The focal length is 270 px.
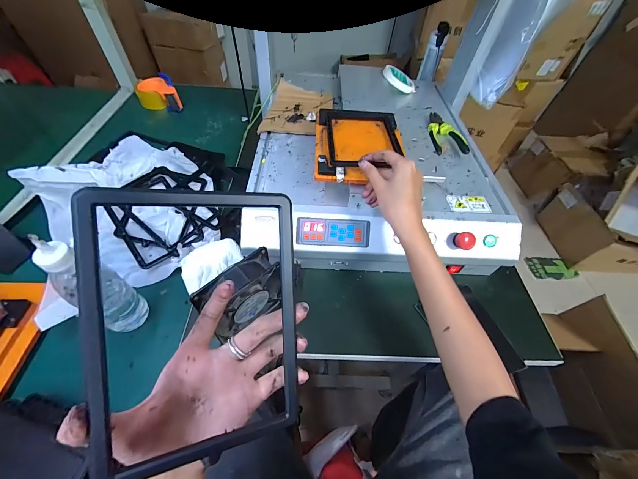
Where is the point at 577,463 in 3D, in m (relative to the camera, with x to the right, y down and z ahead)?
(0.445, 0.385, 0.464)

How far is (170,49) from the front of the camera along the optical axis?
5.145 feet

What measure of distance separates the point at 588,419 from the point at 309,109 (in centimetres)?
108.5

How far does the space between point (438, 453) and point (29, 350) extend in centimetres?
66.7

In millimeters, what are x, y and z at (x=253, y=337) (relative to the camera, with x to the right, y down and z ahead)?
(-51, 76, 208)

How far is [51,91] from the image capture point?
101.1 cm

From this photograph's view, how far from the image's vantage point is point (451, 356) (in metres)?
0.317

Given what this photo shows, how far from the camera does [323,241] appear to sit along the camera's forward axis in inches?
17.10

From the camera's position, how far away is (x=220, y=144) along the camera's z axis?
2.431 ft

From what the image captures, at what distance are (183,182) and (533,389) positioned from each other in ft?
3.884

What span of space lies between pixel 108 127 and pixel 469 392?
99.8 cm

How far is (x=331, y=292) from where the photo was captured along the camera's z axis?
1.566 feet

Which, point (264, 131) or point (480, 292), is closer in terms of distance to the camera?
point (480, 292)

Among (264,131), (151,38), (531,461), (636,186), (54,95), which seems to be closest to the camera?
(531,461)

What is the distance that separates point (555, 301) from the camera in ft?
4.089

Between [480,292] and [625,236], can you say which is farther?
[625,236]

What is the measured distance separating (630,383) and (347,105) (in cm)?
88.7

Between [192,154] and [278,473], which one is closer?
[278,473]

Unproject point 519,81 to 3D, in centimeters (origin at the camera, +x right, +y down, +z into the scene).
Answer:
(119.4, -94.3, 161.1)

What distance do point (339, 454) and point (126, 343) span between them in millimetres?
457

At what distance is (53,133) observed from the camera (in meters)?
0.950

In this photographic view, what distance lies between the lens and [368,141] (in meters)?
0.476

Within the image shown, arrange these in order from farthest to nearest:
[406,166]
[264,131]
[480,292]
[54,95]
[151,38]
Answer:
[151,38]
[54,95]
[264,131]
[480,292]
[406,166]
